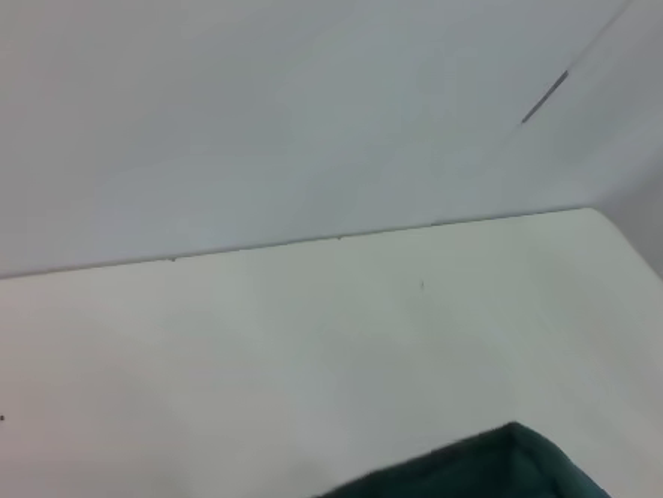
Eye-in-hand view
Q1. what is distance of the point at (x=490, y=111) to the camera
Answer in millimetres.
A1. Somewhere near 553 mm.

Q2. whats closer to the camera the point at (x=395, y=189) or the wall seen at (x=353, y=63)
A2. It looks like the wall seen at (x=353, y=63) is nearer.

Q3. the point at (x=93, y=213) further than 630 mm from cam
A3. no

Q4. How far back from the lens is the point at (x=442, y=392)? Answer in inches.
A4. I'd say 21.3 in.

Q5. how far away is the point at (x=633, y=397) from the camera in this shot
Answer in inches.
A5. Its depth is about 25.9 in.

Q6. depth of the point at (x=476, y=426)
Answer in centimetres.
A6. Estimated at 53.6 cm.

